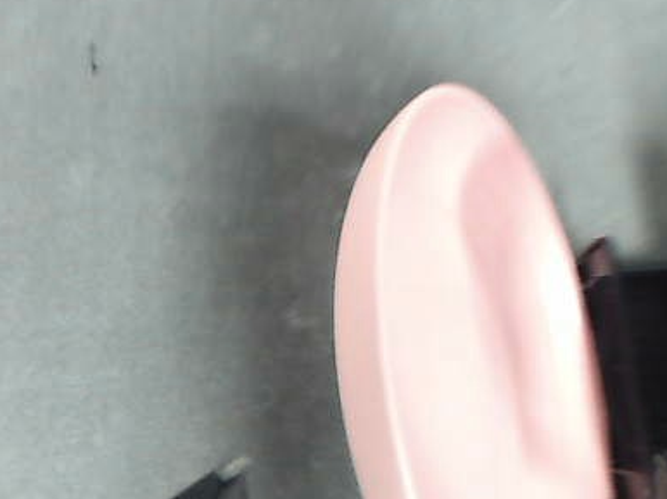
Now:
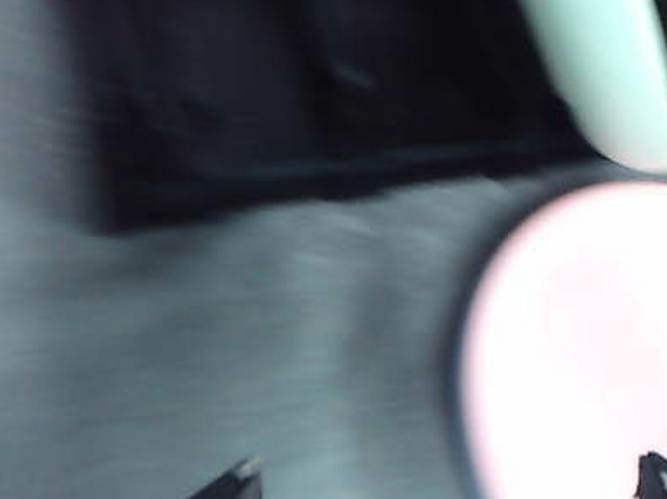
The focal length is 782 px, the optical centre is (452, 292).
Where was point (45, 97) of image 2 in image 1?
hidden
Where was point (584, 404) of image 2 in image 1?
out of view
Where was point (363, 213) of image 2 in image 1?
out of view
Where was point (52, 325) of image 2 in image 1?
out of view
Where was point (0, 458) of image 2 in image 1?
out of view
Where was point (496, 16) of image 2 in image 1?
out of view
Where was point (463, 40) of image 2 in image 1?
out of view
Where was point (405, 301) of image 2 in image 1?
out of view
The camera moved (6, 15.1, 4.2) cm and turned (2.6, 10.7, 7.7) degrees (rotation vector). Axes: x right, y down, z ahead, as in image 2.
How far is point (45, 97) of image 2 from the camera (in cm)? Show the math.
In image 1: hidden, so can't triangulate
Depth by eye ≈ 29.3 cm
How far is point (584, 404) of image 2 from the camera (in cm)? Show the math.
In image 1: out of view, so can't triangulate
Depth by eye ≈ 31.8 cm
